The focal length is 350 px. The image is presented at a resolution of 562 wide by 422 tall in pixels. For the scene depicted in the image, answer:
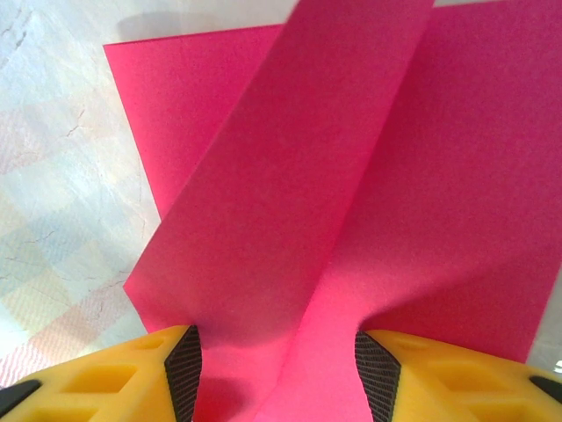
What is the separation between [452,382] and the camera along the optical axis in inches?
2.78

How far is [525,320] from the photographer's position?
6.7 centimetres

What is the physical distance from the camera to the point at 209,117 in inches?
3.09

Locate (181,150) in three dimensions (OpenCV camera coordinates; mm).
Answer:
(-24, -16, 88)

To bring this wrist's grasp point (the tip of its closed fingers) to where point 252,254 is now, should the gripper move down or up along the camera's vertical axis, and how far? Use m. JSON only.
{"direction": "up", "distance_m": 0.025}

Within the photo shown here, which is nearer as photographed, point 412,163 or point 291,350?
point 412,163

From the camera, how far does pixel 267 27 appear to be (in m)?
0.06

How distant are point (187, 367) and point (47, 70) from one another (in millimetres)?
93

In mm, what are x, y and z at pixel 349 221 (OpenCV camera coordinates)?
(16, 2, 76)

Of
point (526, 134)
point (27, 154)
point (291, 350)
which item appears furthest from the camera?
point (27, 154)

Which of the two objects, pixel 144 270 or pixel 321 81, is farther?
pixel 144 270

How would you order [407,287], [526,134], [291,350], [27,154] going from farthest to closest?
[27,154] > [291,350] > [407,287] > [526,134]

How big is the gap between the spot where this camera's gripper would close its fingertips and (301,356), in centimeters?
1.7

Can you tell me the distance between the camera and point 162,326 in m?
0.10

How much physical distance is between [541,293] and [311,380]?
7.2cm

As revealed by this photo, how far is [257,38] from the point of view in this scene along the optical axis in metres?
0.06

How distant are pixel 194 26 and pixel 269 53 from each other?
2.2cm

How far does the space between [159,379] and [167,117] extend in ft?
0.19

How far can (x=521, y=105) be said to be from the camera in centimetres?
5.1

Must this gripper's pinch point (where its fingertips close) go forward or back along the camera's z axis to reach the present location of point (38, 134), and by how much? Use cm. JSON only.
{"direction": "forward", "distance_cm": 2.7}

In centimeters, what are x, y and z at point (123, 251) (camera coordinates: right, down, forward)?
(-5.9, 1.5, 13.1)

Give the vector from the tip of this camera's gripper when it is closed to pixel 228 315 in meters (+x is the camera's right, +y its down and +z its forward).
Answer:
(-0.015, -0.007, 0.002)

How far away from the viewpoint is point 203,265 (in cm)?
8.8

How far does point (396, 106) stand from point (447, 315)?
1.82 inches

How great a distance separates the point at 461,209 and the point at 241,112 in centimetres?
4.5

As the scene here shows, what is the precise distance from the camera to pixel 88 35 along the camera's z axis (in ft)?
0.28

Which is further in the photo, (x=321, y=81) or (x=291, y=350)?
(x=291, y=350)
